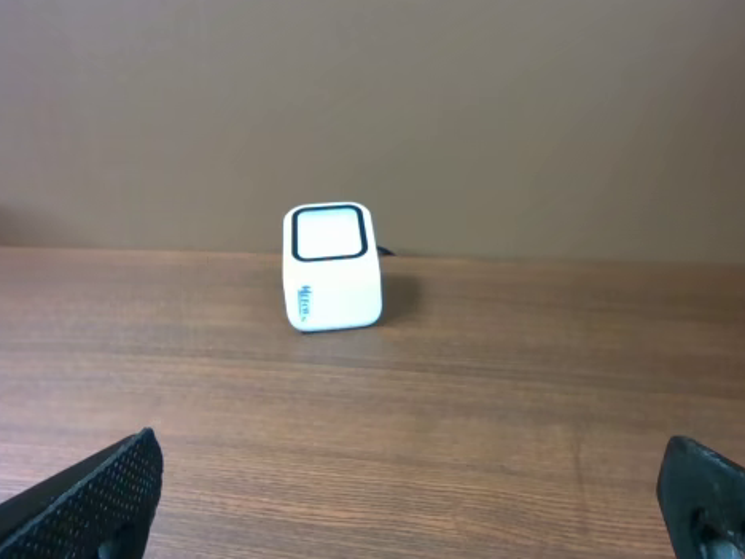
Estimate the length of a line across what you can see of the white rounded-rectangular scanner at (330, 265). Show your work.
True span ≈ 8.7 cm
Endpoints: (284, 270), (377, 262)
Apparent span = √((377 − 284)² + (270 − 262)²) = 93 px
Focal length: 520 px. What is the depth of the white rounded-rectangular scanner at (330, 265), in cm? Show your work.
Depth = focal length × true span / apparent span = 520 × 8.7 / 93 = 48.6 cm
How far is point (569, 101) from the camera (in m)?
0.545
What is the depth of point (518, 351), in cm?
45.4
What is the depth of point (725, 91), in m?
0.522
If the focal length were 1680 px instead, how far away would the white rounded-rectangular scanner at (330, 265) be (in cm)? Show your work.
Depth = focal length × true span / apparent span = 1680 × 8.7 / 93 = 157.2 cm
